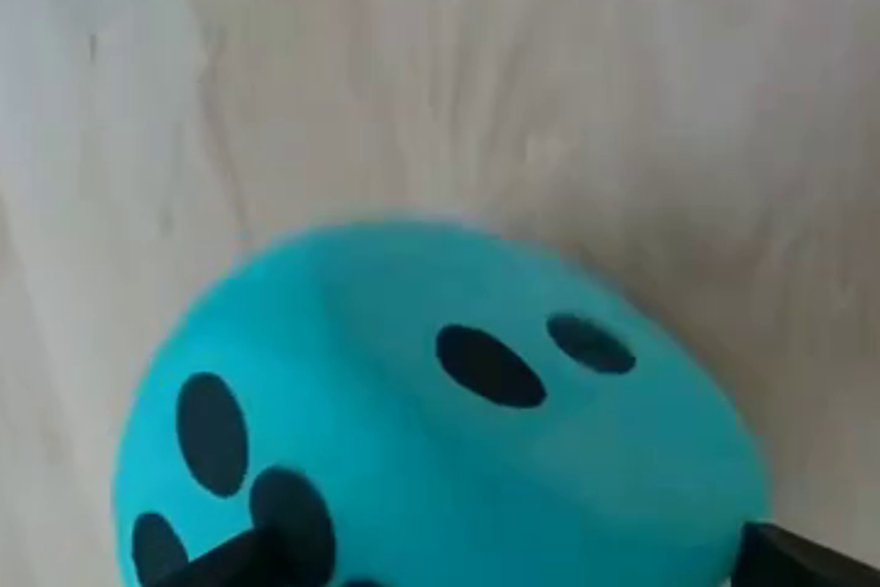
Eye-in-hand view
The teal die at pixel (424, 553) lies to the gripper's left.
